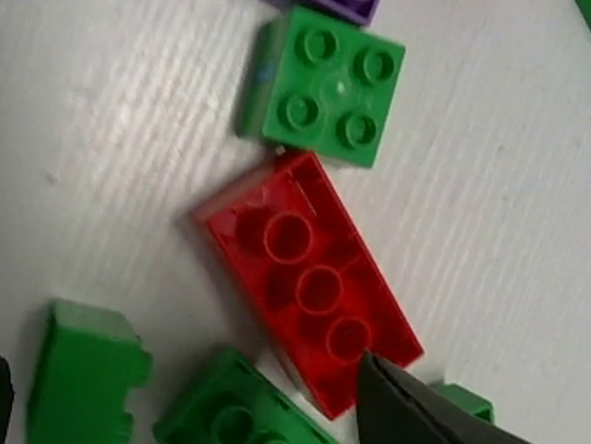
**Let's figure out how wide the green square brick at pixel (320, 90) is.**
about 3.7 centimetres

